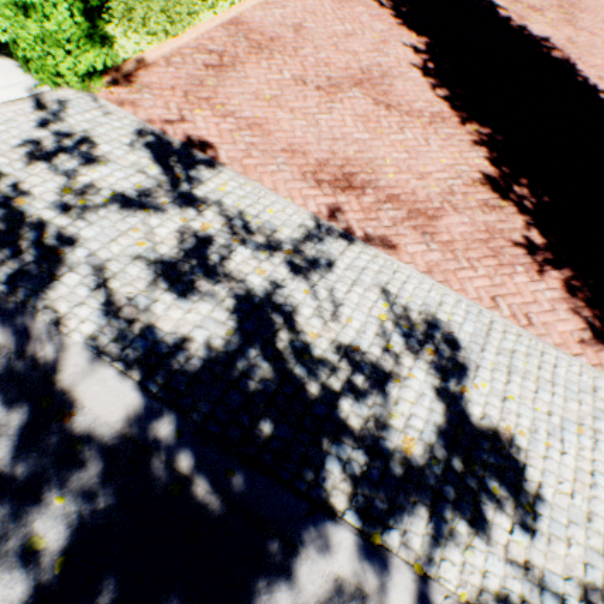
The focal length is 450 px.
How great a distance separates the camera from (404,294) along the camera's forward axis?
565 centimetres

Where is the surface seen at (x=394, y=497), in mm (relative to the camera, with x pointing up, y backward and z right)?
(-1723, -4042, 840)

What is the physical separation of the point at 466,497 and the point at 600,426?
2.07m

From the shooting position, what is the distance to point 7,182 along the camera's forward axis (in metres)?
5.48

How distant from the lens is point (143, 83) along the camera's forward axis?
24.3 ft

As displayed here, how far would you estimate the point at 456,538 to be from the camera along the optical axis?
3926mm

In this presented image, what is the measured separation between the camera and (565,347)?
222 inches

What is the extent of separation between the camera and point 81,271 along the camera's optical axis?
4.91 m

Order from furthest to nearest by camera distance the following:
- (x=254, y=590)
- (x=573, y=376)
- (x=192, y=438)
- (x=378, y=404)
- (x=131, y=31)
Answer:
(x=131, y=31) > (x=573, y=376) > (x=378, y=404) > (x=192, y=438) > (x=254, y=590)

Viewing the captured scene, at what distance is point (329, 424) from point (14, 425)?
2587 mm

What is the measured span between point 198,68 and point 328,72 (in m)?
2.39

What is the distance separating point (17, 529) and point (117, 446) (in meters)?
0.79

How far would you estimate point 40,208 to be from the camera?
5.33 metres

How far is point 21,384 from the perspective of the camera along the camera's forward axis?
13.5 ft

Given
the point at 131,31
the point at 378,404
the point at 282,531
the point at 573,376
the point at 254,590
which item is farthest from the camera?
the point at 131,31

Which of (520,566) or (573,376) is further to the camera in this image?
(573,376)

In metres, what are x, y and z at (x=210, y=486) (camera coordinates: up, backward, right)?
(-1.49, -3.86, -0.72)

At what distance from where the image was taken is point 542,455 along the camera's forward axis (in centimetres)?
454

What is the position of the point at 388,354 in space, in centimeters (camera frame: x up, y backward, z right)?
(-58, -497, 98)

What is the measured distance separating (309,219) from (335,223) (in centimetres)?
37

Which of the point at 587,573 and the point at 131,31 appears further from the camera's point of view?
the point at 131,31

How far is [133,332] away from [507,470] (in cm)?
390
